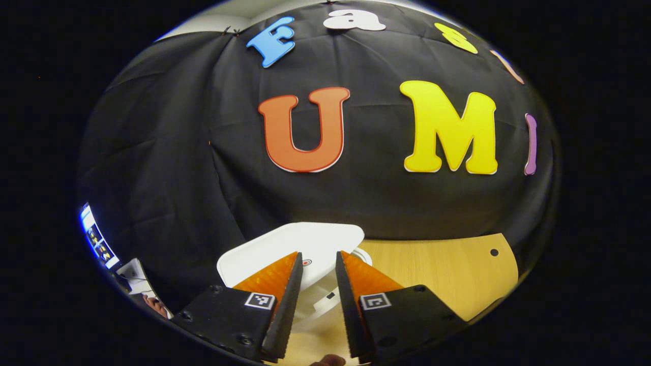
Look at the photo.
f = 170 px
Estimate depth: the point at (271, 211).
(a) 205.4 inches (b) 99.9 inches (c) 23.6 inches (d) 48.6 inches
(c)
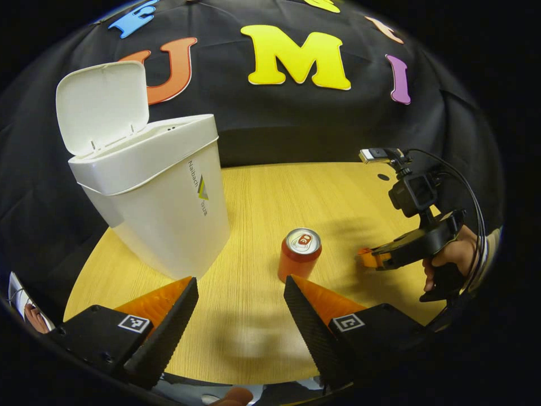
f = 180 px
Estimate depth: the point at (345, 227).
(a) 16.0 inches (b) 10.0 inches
(a)
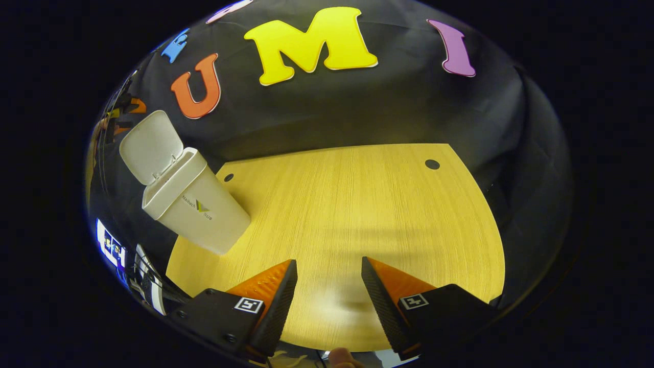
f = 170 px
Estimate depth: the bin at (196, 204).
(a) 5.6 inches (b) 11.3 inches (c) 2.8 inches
(b)
